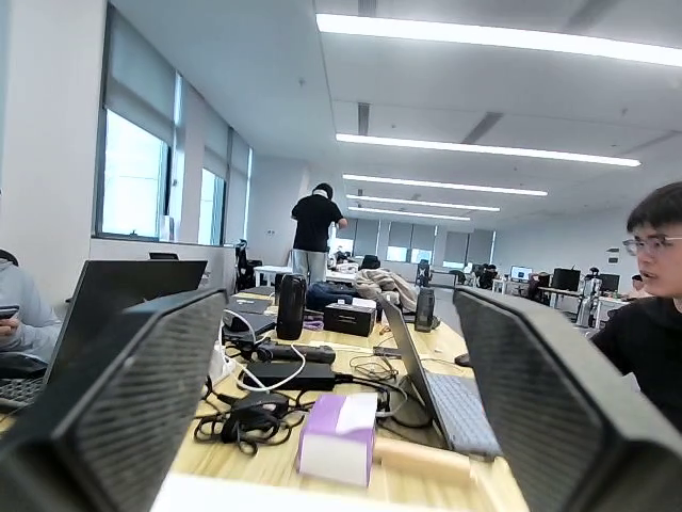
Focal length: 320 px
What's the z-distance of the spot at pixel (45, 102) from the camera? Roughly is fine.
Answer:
Around 53 inches.
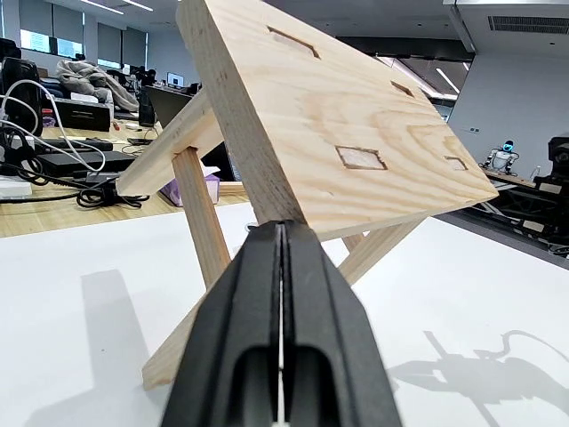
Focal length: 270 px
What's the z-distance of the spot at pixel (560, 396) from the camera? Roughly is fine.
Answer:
Around 12 inches.
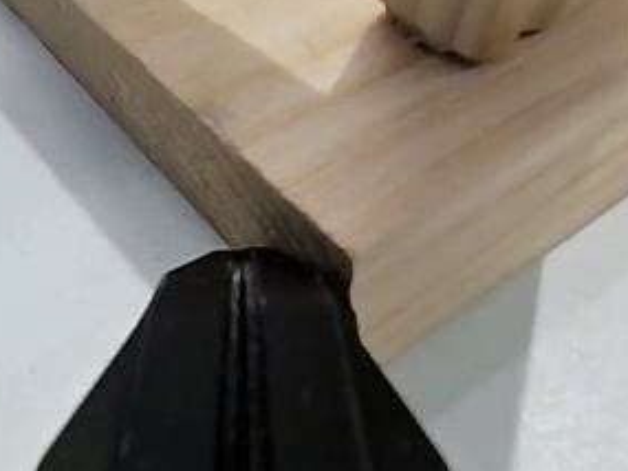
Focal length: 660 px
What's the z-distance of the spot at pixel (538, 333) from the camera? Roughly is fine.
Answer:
Around 4 inches.
